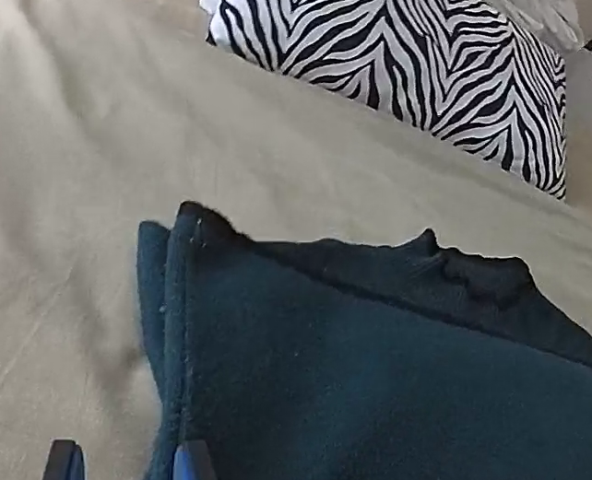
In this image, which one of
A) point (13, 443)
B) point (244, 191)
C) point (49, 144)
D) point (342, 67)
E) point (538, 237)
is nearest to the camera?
point (13, 443)

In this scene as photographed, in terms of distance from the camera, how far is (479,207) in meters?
0.558

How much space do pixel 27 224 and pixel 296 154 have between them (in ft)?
0.837

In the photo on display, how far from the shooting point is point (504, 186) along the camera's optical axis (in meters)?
0.665

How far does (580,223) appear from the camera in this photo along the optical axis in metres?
0.700

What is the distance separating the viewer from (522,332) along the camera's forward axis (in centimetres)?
37.2

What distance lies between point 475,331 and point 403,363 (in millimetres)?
85

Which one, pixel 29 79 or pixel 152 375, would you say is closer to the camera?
pixel 152 375

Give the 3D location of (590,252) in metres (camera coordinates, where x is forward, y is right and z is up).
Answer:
(0.629, 0.366, -0.004)

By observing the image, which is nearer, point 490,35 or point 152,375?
point 152,375

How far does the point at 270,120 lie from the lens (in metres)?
0.504

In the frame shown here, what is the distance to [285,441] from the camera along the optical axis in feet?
0.673

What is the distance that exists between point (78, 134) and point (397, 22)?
1.657 feet

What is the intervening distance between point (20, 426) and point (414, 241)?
0.287 meters

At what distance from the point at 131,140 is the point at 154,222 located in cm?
11.3

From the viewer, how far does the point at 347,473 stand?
20.4 centimetres

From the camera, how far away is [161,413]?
19.0cm

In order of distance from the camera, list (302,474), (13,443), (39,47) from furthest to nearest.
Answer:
(39,47)
(302,474)
(13,443)

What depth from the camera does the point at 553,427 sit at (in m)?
0.286

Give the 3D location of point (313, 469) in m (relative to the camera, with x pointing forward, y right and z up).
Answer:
(0.199, 0.009, -0.084)

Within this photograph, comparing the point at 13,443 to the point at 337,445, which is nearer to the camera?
the point at 13,443

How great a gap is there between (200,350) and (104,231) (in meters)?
0.095

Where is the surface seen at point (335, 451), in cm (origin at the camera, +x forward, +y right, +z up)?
(20.9, 1.8, -8.0)
